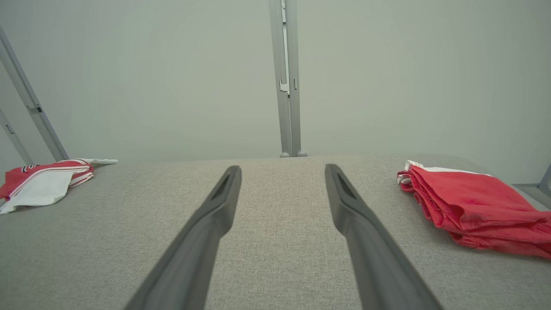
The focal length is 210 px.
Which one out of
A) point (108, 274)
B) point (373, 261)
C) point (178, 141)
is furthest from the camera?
point (178, 141)

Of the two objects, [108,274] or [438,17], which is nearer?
[108,274]

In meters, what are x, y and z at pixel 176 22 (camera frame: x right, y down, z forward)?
(-0.306, -0.412, 0.649)

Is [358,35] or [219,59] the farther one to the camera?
[219,59]

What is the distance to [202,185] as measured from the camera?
40.1cm

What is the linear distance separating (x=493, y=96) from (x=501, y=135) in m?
0.15

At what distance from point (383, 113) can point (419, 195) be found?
1.643 ft

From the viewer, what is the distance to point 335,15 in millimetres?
612

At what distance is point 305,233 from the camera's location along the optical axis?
27.7 centimetres

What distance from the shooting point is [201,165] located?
0.49 m

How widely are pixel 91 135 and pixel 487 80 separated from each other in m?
1.46

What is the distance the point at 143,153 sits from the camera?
0.87 metres

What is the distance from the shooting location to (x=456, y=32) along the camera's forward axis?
0.59 metres

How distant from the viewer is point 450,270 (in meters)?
0.22

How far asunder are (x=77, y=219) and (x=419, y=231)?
51.8 cm

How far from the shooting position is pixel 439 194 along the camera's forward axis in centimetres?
25.5

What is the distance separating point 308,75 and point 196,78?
0.38 meters

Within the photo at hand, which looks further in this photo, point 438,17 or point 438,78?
point 438,78

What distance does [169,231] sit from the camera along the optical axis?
0.30 m

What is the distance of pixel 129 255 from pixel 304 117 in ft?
2.05

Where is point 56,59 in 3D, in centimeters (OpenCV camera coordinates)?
(-79.5, -34.5, 72.7)

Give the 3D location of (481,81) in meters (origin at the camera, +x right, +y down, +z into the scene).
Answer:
(0.657, -0.232, 0.641)

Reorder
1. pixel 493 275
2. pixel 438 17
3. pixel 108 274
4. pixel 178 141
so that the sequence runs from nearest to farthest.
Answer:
pixel 493 275 → pixel 108 274 → pixel 438 17 → pixel 178 141
